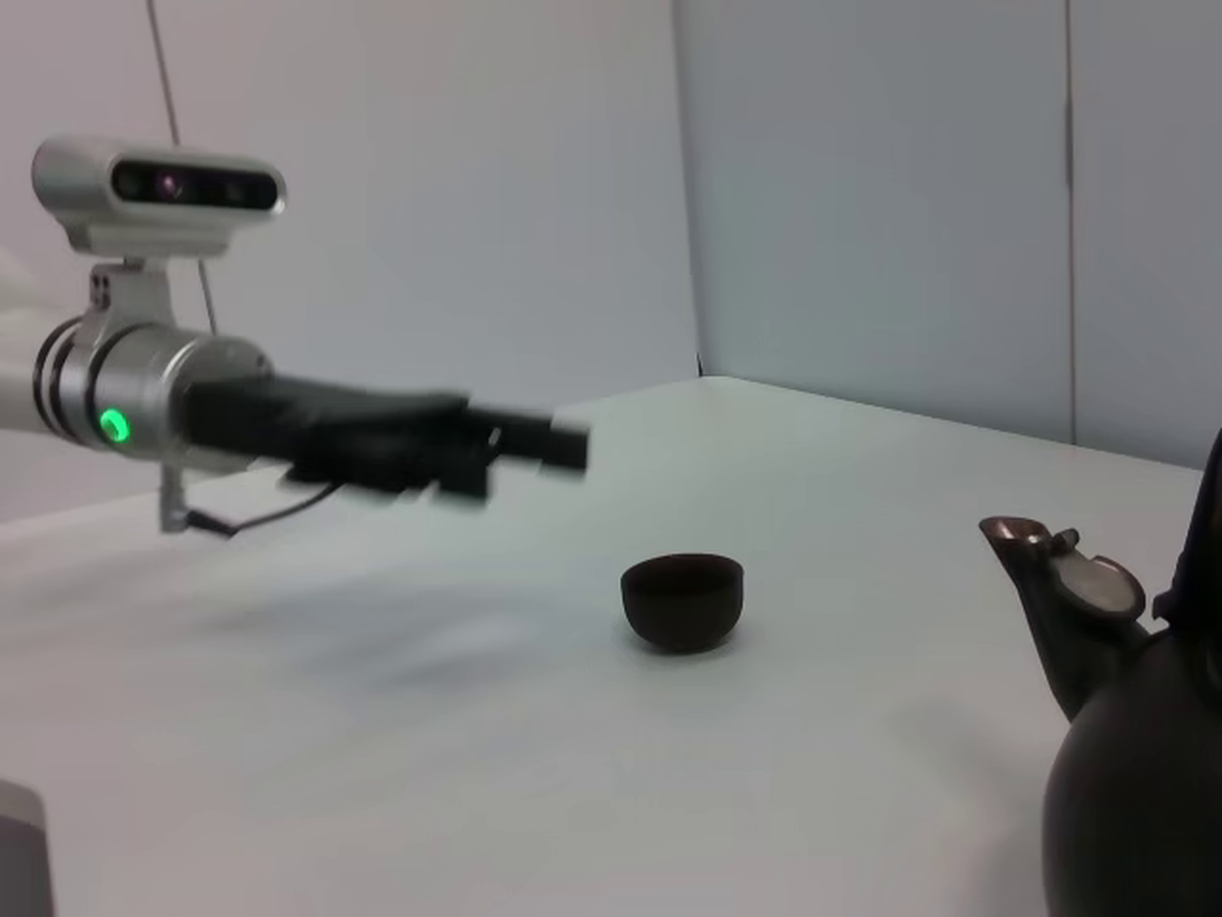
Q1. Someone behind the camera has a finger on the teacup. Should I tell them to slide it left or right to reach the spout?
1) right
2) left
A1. 1

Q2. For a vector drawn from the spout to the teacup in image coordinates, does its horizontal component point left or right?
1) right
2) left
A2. 2

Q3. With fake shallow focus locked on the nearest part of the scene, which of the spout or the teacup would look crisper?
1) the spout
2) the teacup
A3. 1

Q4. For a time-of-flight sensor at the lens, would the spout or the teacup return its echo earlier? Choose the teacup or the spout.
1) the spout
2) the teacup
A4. 1

